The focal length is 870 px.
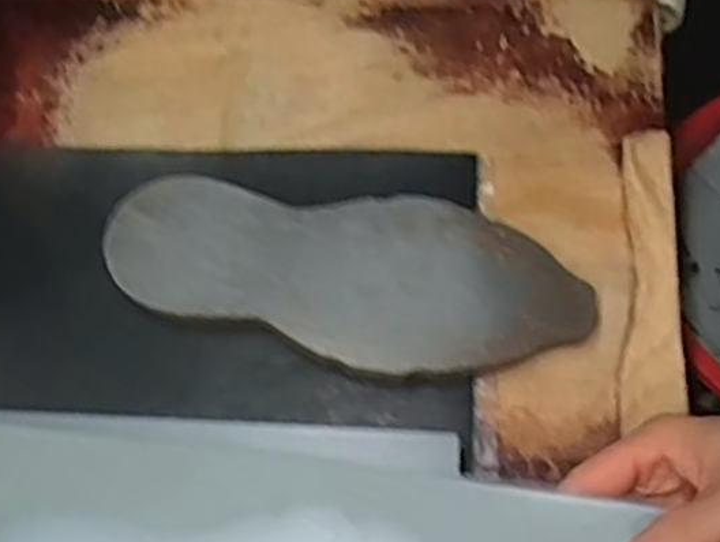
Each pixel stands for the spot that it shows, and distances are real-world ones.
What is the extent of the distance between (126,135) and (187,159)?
0.175 feet

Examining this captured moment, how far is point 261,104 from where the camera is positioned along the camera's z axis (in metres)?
0.579

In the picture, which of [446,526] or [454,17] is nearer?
[446,526]

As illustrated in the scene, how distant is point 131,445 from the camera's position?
0.446 meters

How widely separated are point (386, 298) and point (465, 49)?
197 mm

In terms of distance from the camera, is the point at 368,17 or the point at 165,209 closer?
the point at 165,209

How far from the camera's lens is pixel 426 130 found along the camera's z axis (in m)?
0.556

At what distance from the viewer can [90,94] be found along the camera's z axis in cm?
58.7

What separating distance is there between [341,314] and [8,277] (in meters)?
0.212

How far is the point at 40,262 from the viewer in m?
0.537

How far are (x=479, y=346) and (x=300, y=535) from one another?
0.138 metres

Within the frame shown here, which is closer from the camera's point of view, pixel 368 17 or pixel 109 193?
pixel 109 193

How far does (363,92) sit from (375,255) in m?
0.135

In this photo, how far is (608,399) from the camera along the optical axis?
0.472 meters

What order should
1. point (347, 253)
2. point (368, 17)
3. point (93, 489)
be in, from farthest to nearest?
point (368, 17) → point (347, 253) → point (93, 489)

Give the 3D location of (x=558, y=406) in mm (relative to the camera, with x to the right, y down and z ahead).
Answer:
(108, 74, 472)

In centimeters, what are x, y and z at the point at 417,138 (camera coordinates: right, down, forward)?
(3.6, -8.2, 55.5)

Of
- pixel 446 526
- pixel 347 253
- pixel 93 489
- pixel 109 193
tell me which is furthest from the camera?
pixel 109 193

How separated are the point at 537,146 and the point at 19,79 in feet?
1.147

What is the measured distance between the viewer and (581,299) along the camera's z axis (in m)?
0.473

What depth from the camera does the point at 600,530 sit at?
1.186ft

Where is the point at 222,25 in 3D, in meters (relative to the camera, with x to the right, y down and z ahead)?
(-0.094, -0.167, 0.610)

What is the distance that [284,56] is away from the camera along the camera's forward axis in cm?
59.3
